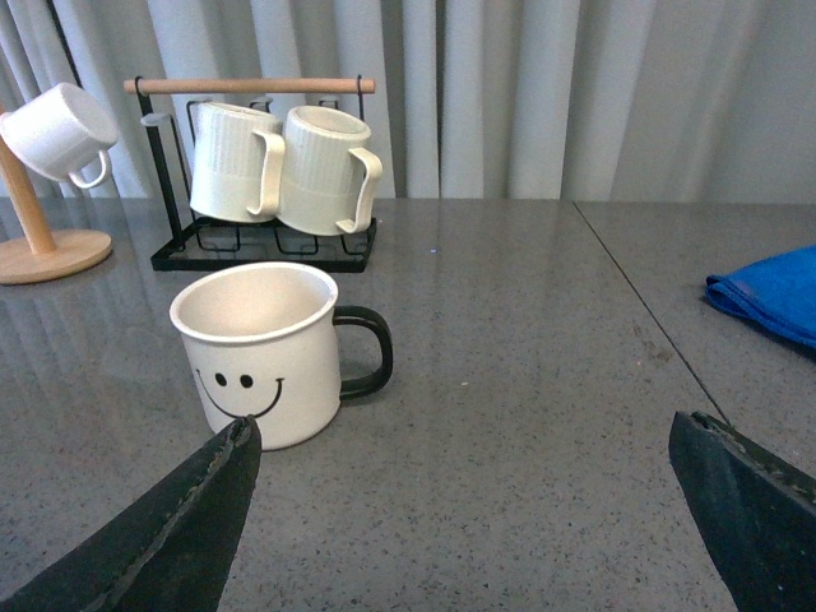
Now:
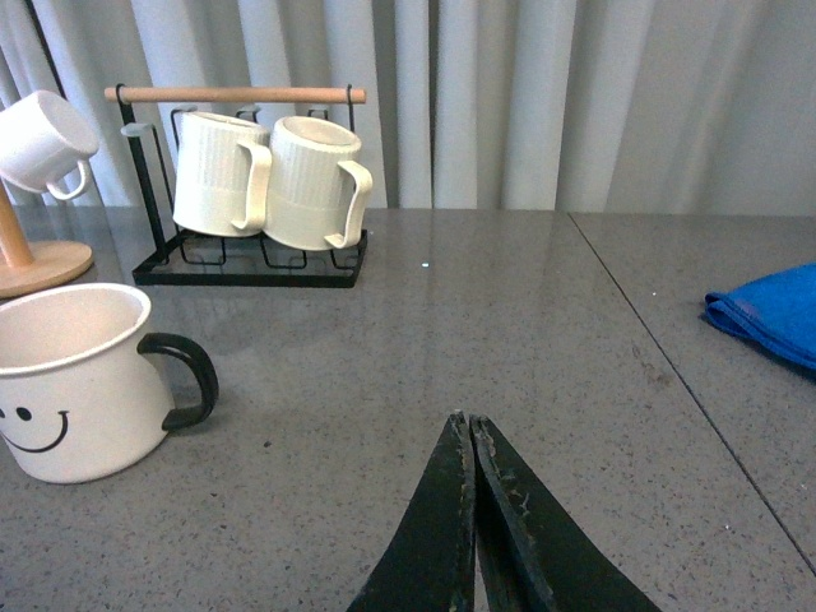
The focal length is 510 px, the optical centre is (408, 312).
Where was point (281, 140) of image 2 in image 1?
[293, 128]
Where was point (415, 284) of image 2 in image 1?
[423, 269]
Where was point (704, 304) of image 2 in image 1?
[705, 286]
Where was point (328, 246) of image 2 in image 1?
[339, 231]
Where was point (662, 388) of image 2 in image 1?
[662, 364]
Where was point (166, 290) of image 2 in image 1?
[183, 275]
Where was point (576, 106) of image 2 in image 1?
[581, 96]
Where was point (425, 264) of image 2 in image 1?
[432, 250]
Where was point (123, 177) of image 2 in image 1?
[138, 169]
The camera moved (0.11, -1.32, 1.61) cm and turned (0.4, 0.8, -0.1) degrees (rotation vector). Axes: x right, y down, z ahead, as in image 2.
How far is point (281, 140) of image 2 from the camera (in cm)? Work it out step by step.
In image 1: (293, 128)
Lens distortion: small
With the camera's turn undone = (293, 128) rotated by (-0.4, -0.8, 0.1) degrees = (286, 131)
Parallax in y = 131 − 140 = -9 px, too small to triangulate
Depth ≈ 42.2 cm
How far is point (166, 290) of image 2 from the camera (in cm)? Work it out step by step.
In image 1: (183, 275)
Lens distortion: small
With the camera's turn undone = (183, 275) rotated by (-0.4, -0.8, 0.1) degrees = (175, 278)
Parallax in y = 278 − 290 = -12 px
Pixels from centre = 278 − 312 = -34 px
Depth = (focal length × move down − pixels from centre × move ahead) ÷ parallax = (510 × (-1.32) − (-34) × 1.61) ÷ (-12) = (-673.2 − (-54.74)) ÷ (-12) = -618.46 ÷ (-12) = 51.5 cm
